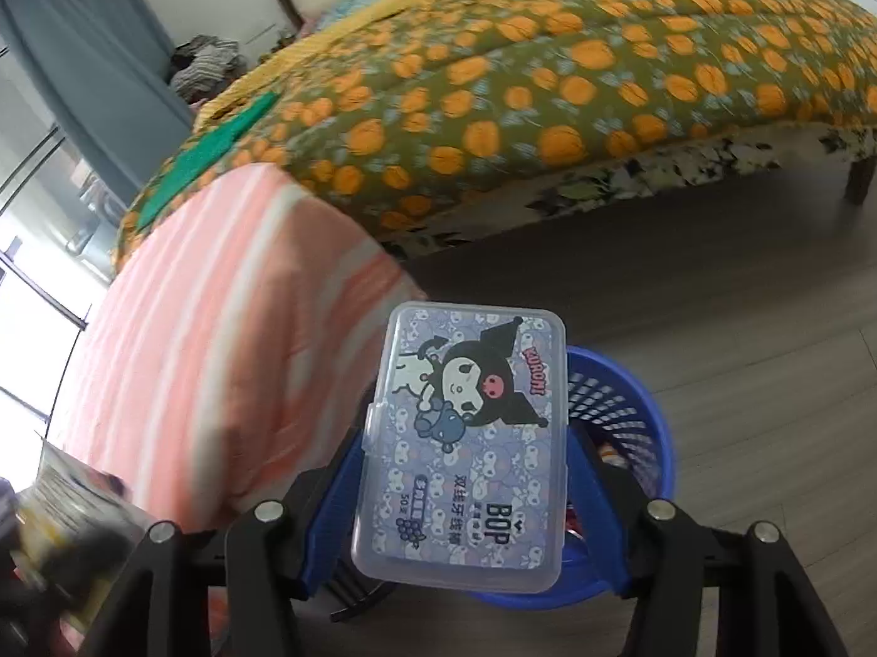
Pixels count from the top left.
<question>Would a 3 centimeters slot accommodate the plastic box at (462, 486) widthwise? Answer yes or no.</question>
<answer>no</answer>
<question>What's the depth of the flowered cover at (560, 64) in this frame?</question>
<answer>The depth is 35.0 centimeters.</answer>
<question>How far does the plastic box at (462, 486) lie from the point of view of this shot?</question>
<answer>Somewhere near 10.0 centimeters.</answer>
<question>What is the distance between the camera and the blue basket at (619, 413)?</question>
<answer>About 39.3 centimeters from the camera.</answer>
